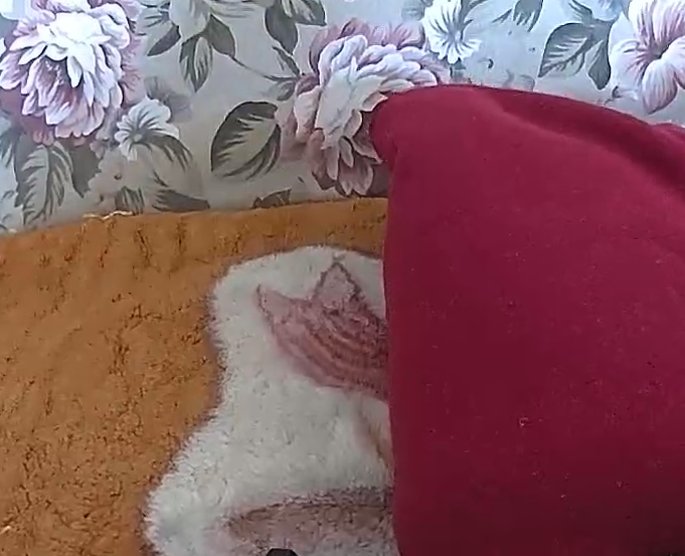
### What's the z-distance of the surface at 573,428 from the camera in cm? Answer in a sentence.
The camera is 10.9 centimeters from the surface at 573,428.

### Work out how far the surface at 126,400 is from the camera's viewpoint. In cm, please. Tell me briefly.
20.9 centimeters or so.

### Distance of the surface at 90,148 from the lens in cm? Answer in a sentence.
It's about 30.1 centimeters away.

